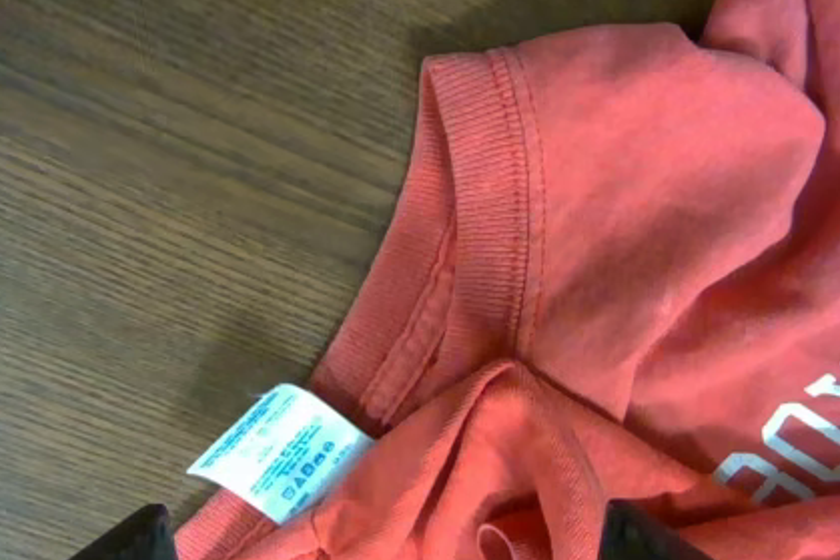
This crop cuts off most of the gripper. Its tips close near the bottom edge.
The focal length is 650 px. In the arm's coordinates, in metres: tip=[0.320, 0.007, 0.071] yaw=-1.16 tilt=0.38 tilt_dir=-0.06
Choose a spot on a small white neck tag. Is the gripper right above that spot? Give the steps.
Small white neck tag: pixel (291, 446)
Going straight down, the gripper lands at: (336, 396)
Gap right in the picture ≈ -0.011 m
Gap up in the picture ≈ -0.011 m
Picture right, in the arm's axes = (cos(yaw), sin(yaw)) = (cos(-1.16), sin(-1.16)) = (0.399, -0.917)
Picture up, in the arm's axes = (-sin(yaw), cos(yaw)) = (0.917, 0.399)
Move = gap right × picture right + gap up × picture up = -0.011 × (0.399, -0.917) + (-0.011) × (0.917, 0.399) = (-0.014, 0.006) m
New position = tip + move = (0.320, 0.007) + (-0.014, 0.006) = (0.306, 0.013) m
Distance to move = √((-0.014)² + 0.006²) = 0.015 m
Lined up (within 0.02 m)? 0.015 < 0.02, so yes
